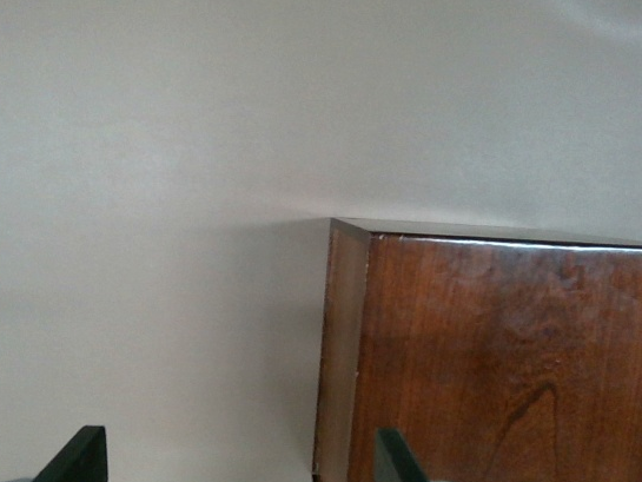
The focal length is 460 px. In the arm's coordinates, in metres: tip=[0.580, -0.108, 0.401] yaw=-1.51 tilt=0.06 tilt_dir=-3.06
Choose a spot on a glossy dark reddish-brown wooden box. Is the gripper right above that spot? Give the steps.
Glossy dark reddish-brown wooden box: pixel (489, 343)
Spot straight below the gripper: (260, 281)
Gap right in the picture ≈ 0.187 m
Gap up in the picture ≈ -0.022 m
Picture right, in the arm's axes = (cos(yaw), sin(yaw)) = (cos(-1.51), sin(-1.51)) = (0.061, -0.998)
Picture up, in the arm's axes = (-sin(yaw), cos(yaw)) = (0.998, 0.061)
Move = gap right × picture right + gap up × picture up = 0.187 × (0.061, -0.998) + (-0.022) × (0.998, 0.061) = (-0.011, -0.188) m
Target = tip + move = (0.580, -0.108) + (-0.011, -0.188) = (0.569, -0.296) m
Distance to move = √((-0.011)² + (-0.188)²) = 0.188 m
Lined up (within 0.02 m)? 0.188 ≥ 0.02, so no
